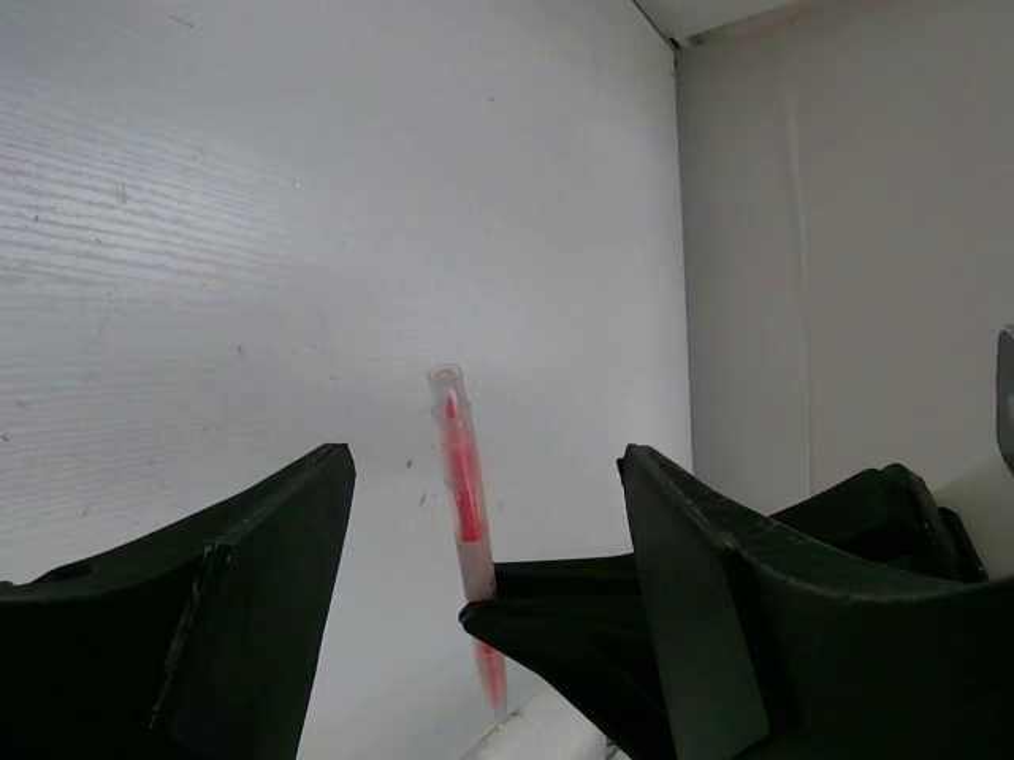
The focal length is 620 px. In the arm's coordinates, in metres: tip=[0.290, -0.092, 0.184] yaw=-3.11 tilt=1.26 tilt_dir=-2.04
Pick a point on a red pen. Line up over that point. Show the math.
Red pen: at (441, 379)
Spot straight below the gripper: (134, 455)
Error right in the image: about 0.181 m
Error up in the image: about 0.046 m
Image right, in the arm's axes = (cos(yaw), sin(yaw)) = (cos(-3.11), sin(-3.11)) = (-1.000, -0.032)
Image up, in the arm's axes = (-sin(yaw), cos(yaw)) = (0.032, -1.000)
Move = error right * image right + error up * image up = 0.181 * (-1.000, -0.032) + 0.046 * (0.032, -1.000) = (-0.180, -0.052) m
New position = tip + move = (0.290, -0.092) + (-0.180, -0.052) = (0.110, -0.144) m
Length of the move = sqrt((-0.180)^2 + (-0.052)^2) = 0.187 m
Lined up before moving (within 0.02 m)? 0.187 >= 0.02, so no
